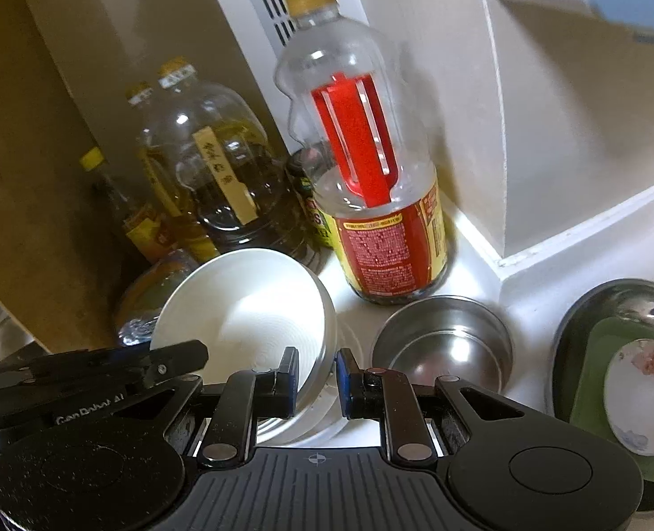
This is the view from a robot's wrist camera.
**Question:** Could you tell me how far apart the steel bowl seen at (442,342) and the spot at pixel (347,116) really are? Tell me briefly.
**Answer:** Close to 209 millimeters.

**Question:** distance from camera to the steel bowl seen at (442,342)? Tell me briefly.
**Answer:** Around 287 millimeters.

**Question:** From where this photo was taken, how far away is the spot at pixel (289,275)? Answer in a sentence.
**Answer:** The camera is 183 millimeters from the spot at pixel (289,275).

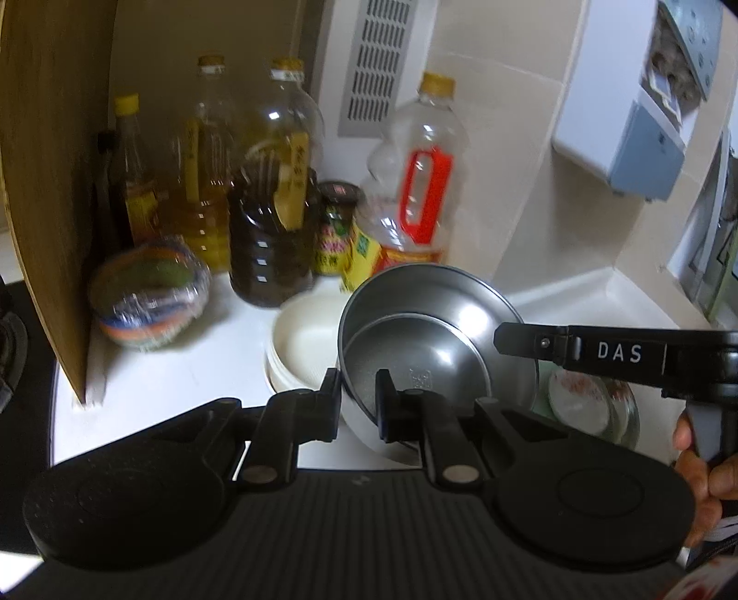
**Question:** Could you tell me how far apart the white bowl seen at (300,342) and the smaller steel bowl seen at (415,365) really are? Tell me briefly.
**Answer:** Close to 144 millimeters.

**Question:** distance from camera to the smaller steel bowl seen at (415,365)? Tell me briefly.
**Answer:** Around 208 millimeters.

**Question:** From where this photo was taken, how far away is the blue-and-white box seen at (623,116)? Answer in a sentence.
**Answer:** The camera is 197 millimeters from the blue-and-white box seen at (623,116).

